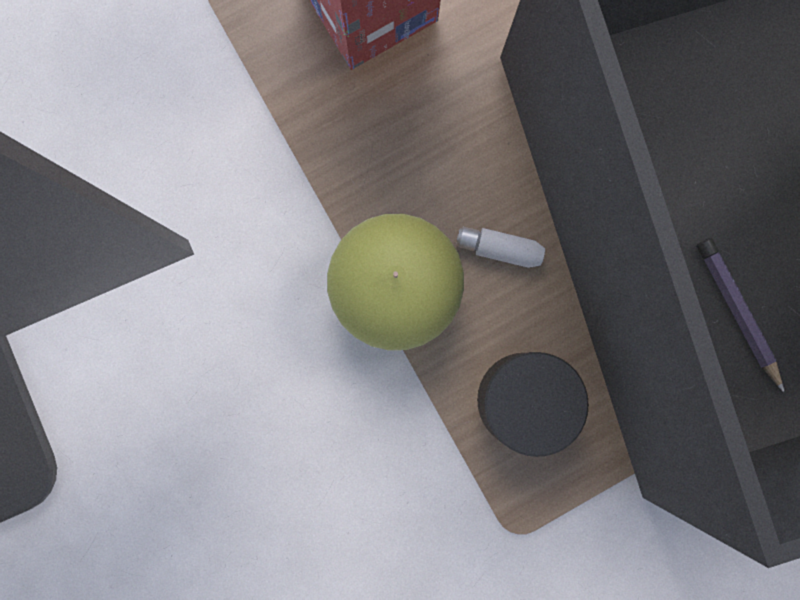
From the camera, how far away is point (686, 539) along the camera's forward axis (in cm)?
50.5

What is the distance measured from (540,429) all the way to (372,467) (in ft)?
0.373

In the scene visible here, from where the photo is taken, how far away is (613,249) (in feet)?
1.346

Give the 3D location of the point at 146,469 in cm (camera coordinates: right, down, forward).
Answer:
(-16.2, 10.8, 50.6)

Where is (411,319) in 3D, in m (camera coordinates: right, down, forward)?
(0.006, 0.011, 0.442)

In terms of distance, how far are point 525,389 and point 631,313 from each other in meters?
0.083

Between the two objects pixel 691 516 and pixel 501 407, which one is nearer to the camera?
pixel 691 516

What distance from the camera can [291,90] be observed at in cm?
52.2

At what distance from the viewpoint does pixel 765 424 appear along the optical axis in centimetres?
50.5

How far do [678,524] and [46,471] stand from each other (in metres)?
0.400

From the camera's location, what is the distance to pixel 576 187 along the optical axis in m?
0.442

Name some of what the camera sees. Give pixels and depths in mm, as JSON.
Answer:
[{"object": "pencil", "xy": [739, 309], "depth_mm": 500}]

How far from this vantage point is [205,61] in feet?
1.724

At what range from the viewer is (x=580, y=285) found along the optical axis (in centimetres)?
49.7

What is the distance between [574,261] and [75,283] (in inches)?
11.44

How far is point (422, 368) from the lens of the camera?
509 mm

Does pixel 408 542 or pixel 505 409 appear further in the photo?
pixel 408 542
